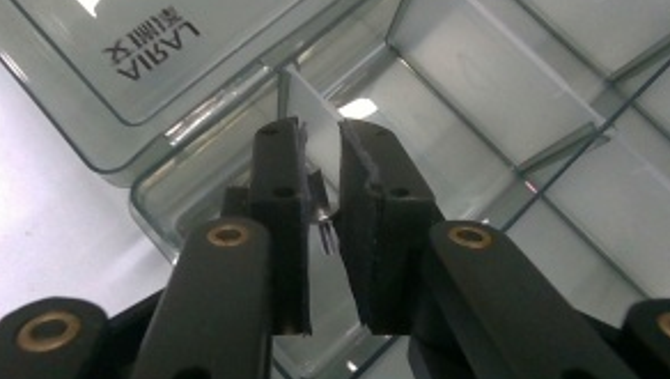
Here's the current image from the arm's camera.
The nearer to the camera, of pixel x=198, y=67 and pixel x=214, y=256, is pixel x=214, y=256.
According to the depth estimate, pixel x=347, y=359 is 143 mm from the camera.
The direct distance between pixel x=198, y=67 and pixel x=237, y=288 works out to 92 mm.
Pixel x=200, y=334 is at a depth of 59 mm.
